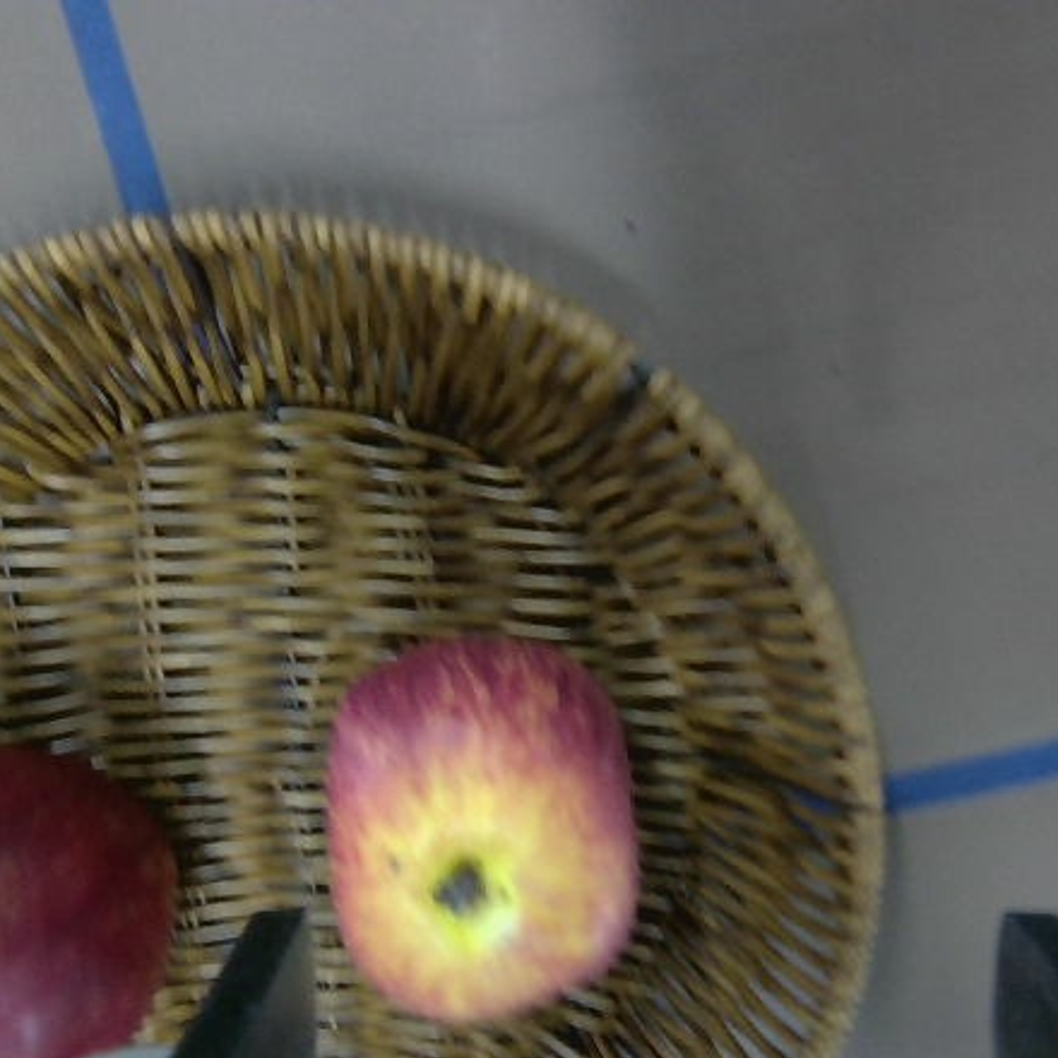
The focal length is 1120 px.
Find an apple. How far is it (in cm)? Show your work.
Position in the image: (479, 780)
Edge pixels: (468, 638), (495, 1017)
Span in the image = √((495 - 468)² + (1017 - 638)²) = 380 px
Actual span ≈ 7.5 cm
Distance = focal length × actual span / span in the image = 1120 × 7.5 / 380 = 22.1 cm
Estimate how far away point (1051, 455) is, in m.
0.262
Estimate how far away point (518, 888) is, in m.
0.214
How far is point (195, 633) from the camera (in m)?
0.268
